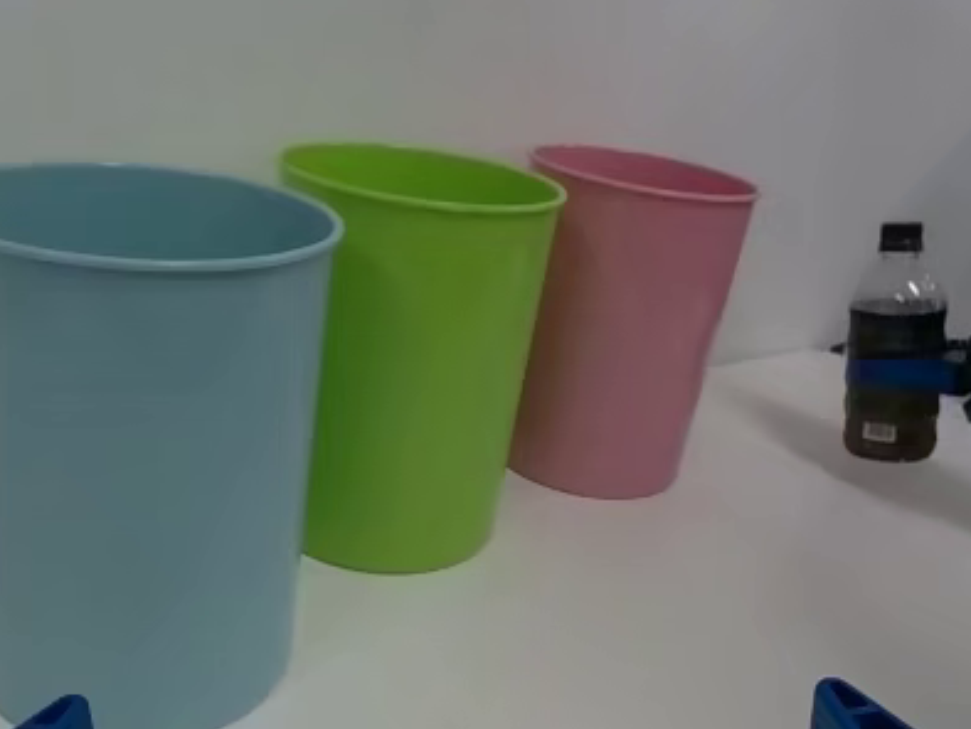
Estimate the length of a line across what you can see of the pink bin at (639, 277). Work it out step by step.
True size ≈ 24.2 cm
Opposite edges: (620, 496), (646, 154)
Apparent size = √((646 - 620)² + (496 - 154)²) = 343 px
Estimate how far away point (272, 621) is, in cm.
41.7
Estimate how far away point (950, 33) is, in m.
0.870
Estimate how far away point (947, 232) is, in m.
0.991
